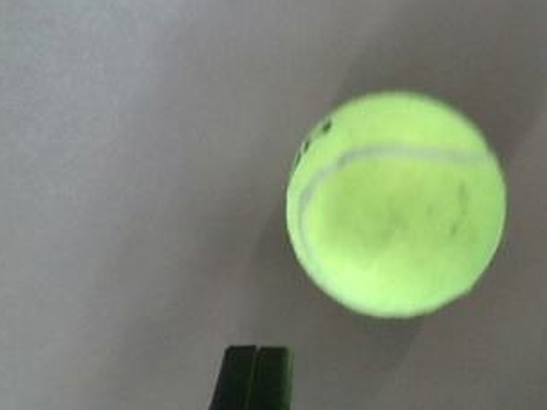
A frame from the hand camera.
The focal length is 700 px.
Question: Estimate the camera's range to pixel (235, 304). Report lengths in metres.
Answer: 0.218 meters

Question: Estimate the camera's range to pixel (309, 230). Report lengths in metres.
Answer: 0.166 meters

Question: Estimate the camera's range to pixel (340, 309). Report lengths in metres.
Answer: 0.221 meters

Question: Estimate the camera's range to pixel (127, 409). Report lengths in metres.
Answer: 0.226 meters

